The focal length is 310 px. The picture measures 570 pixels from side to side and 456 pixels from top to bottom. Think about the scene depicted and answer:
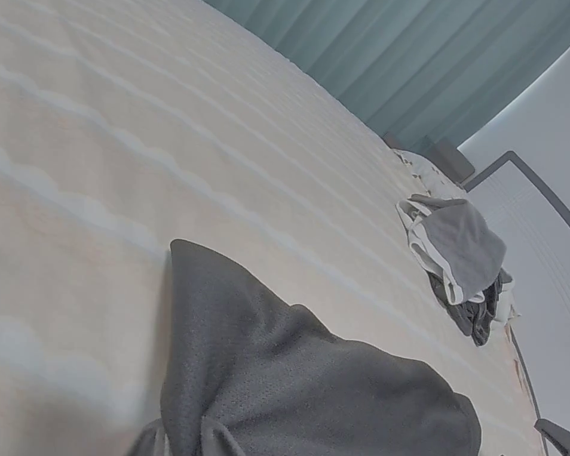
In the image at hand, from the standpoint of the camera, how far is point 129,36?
0.311 meters

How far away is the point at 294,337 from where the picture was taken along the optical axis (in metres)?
0.162

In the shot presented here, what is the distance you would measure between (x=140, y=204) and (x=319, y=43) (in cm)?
155.9

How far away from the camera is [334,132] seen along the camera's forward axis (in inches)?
27.99

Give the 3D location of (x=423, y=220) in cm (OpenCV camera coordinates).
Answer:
(26.4, -1.8, 60.0)

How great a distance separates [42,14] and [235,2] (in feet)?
4.390

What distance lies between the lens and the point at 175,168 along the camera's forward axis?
0.206m

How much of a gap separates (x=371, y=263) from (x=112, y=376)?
1.019 ft

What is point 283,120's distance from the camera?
0.478 meters

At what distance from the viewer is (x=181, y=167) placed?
21.1 centimetres

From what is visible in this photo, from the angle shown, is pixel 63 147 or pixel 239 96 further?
pixel 239 96

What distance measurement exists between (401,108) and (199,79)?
1.554m

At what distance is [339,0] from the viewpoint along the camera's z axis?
1305mm

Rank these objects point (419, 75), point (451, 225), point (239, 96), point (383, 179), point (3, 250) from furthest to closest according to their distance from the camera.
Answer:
point (419, 75) → point (383, 179) → point (451, 225) → point (239, 96) → point (3, 250)

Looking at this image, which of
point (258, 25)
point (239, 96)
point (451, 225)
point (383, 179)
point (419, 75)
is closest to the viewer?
point (239, 96)

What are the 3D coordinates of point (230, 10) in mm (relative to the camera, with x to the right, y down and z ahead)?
(-184, -1021, 1302)

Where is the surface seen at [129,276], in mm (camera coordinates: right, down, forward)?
(-71, 22, 129)

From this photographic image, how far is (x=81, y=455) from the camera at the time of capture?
0.227 ft

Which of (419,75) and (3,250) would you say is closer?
(3,250)

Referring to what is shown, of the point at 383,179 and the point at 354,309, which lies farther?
the point at 383,179

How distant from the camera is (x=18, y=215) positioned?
0.334 ft

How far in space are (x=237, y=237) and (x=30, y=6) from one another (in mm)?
329

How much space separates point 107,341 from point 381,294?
0.287 metres
